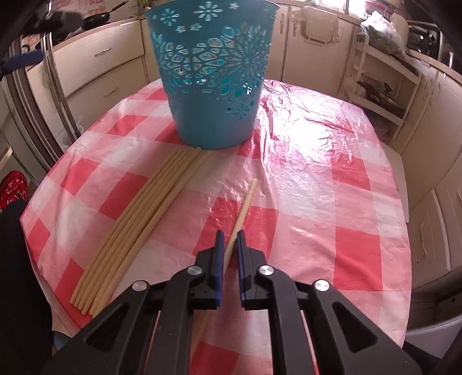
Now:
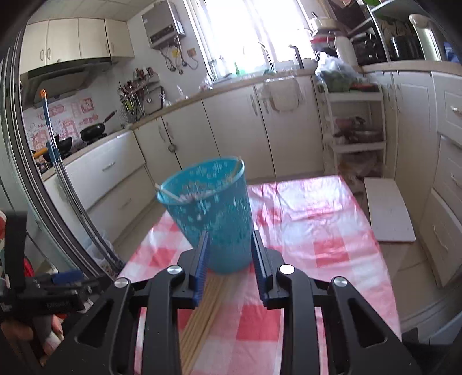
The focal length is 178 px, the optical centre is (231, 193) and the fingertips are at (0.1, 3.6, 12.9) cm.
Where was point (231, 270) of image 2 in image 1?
[211, 147]
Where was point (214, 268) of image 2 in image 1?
[186, 140]
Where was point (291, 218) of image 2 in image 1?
[303, 116]
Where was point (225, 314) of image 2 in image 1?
[186, 208]
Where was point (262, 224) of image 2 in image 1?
[265, 110]
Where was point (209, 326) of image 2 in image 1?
[156, 220]
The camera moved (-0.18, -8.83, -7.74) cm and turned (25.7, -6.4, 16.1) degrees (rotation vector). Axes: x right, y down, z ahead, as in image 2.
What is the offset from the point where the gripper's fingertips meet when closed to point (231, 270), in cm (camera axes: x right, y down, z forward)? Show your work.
Match in image 1: (211, 147)
Lens distortion: too large to triangulate
Depth ≈ 27.1 cm
Right of the camera ≈ 0.1 cm
Down from the camera ≈ 12.6 cm
Offset = (right, down, depth) - fingertips = (0.1, 12.6, 27.1) - (0.1, 3.6, 12.9) = (0.0, 9.0, 14.2) cm
If I closed now, would that point be between the fingertips? no
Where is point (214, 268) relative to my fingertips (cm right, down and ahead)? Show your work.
Match in image 1: (186, 140)
Lens distortion: too large to triangulate
Depth ≈ 27.4 cm
Right of the camera ≈ -2.8 cm
Down from the camera ≈ 12.4 cm
Offset = (right, down, depth) - fingertips = (-2.8, 12.4, 27.4) - (0.1, 3.6, 12.9) = (-2.9, 8.8, 14.5) cm
If I closed now, would that point be between the fingertips? no
